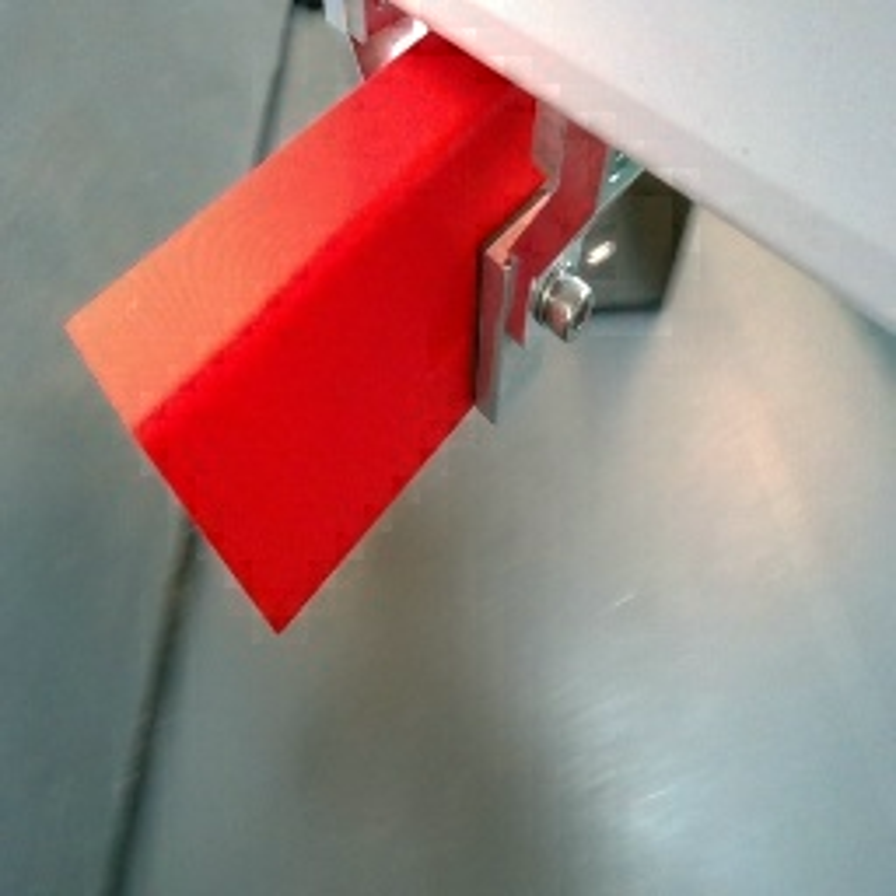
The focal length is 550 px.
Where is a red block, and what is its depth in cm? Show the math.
Position in the image: (302, 348)
Edge pixels: (168, 479), (537, 183)
Size in pixels = √((537 - 168)² + (479 - 183)²) = 473 px
Real size ≈ 8.7 cm
Depth = focal length × real size / size in pixels = 550 × 8.7 / 473 = 10.1 cm
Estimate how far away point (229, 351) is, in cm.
8.3
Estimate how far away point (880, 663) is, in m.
0.196
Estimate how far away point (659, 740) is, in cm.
18.6
